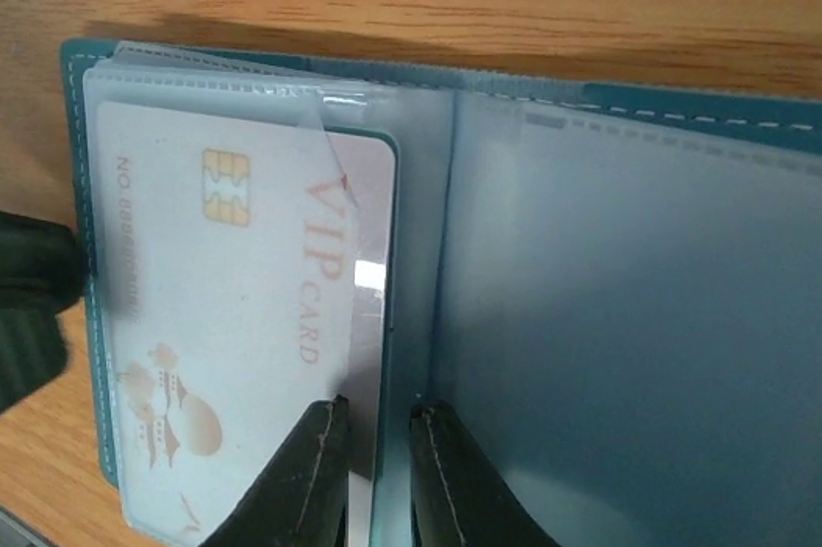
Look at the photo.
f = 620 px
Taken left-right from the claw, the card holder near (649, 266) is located 1.3 inches to the right.
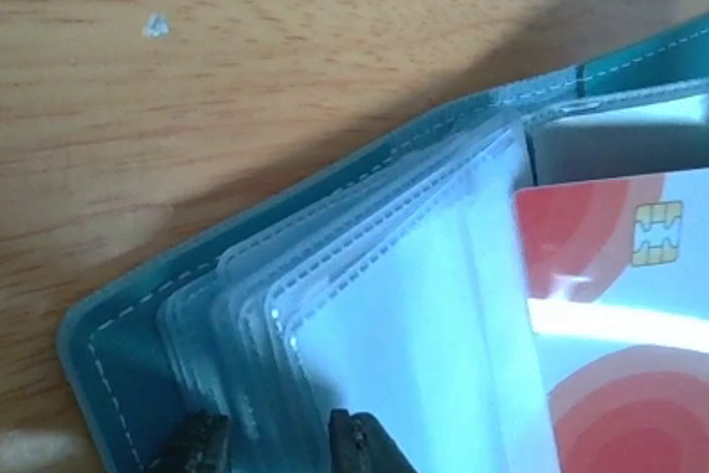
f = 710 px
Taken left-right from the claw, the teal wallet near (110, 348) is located 0.8 inches to the left.
